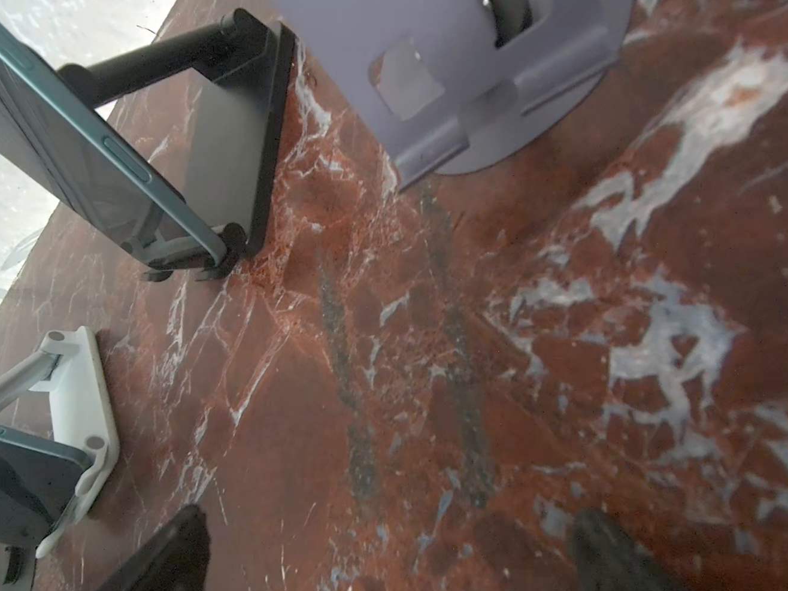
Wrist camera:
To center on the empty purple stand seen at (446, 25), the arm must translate right.
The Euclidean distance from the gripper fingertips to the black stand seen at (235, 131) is 19.2 centimetres.
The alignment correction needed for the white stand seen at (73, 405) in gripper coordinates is 20.1 centimetres to the left and 9.4 centimetres down.
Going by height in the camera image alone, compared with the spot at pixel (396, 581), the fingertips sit higher.
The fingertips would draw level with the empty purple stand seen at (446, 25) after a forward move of 4.8 centimetres.
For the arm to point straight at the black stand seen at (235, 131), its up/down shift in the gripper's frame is 6.3 centimetres up.
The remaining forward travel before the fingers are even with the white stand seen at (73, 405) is 14.8 centimetres.
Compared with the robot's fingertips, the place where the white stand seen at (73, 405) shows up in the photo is higher.
